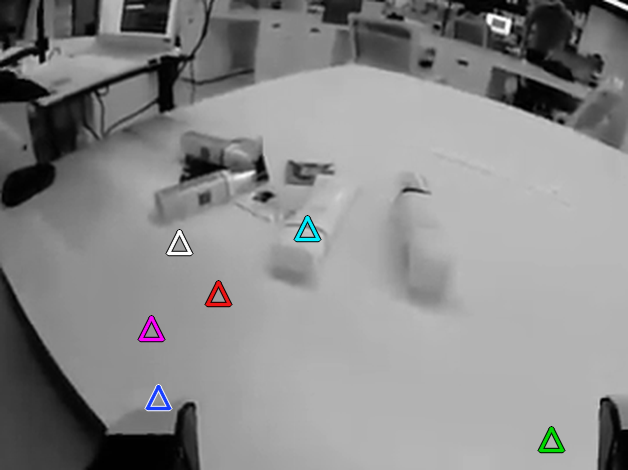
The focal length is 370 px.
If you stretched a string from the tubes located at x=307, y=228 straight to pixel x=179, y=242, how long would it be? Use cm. 13.6 centimetres
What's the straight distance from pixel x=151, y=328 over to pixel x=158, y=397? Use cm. 6.4 centimetres
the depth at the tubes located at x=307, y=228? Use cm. 34.1 centimetres
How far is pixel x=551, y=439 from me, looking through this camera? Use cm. 19.7 centimetres
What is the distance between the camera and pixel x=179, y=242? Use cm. 36.6 centimetres
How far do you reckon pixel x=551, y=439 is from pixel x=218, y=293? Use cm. 29.1 centimetres
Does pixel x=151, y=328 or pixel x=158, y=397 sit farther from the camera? pixel x=151, y=328
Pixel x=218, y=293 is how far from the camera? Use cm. 31.3 centimetres
